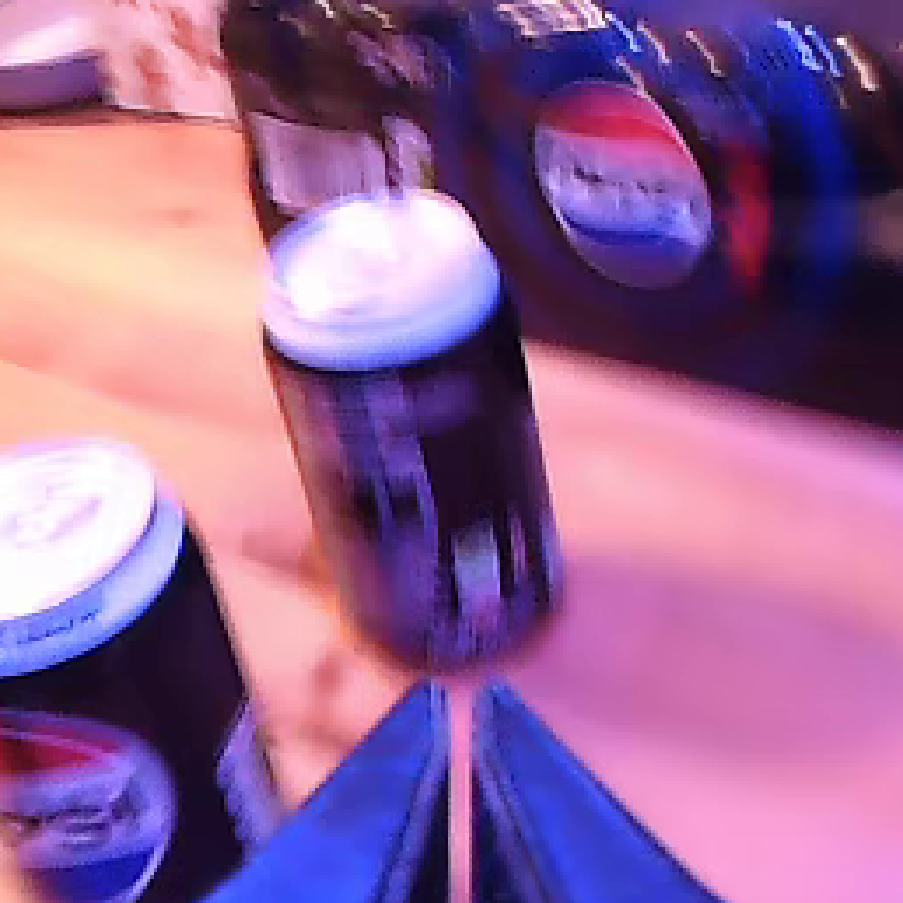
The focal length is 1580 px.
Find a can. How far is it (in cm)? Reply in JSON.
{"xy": [390, 327], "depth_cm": 37.0}
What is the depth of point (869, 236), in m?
0.43
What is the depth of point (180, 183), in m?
0.72
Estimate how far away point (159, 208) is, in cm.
70.8
